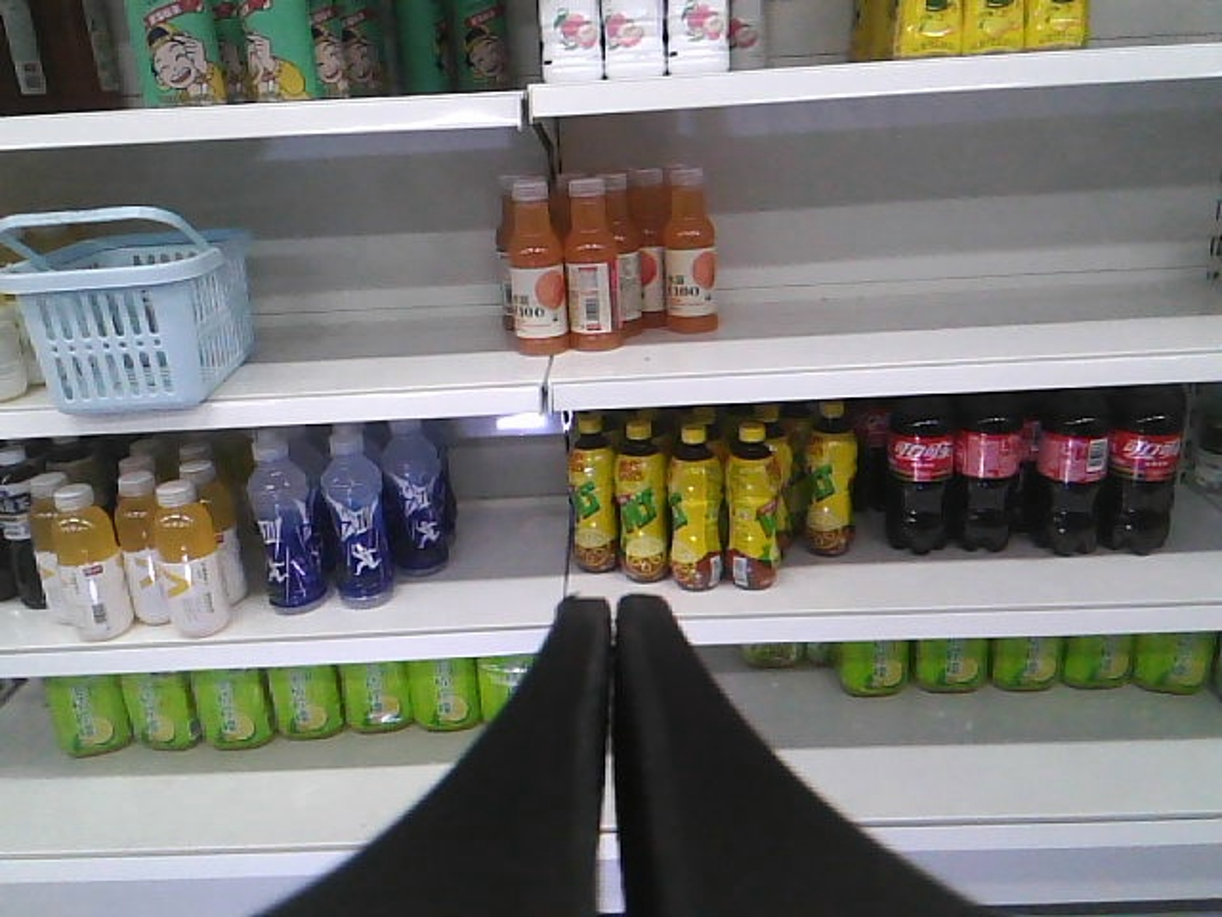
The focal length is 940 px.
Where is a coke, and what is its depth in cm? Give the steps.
Pixel: (923, 430)
Edge pixels: (889, 473), (952, 475)
Apparent size = √((952 − 889)² + (475 − 473)²) = 63 px
Real size ≈ 7.5 cm
Distance = focal length × real size / apparent size = 940 × 7.5 / 63 = 111.9 cm
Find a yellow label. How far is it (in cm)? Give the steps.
Pixel: (919, 42)
Edge pixels: (896, 28), (961, 28)
Apparent size = 961 − 896 = 65 px
Real size ≈ 6.3 cm
Distance = focal length × real size / apparent size = 940 × 6.3 / 65 = 91.1 cm
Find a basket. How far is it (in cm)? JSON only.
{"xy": [138, 319], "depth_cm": 94.1}
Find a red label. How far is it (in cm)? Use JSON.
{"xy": [1072, 459], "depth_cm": 113.9}
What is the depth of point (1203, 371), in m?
0.978
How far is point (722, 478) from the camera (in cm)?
112.0
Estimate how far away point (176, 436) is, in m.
1.234
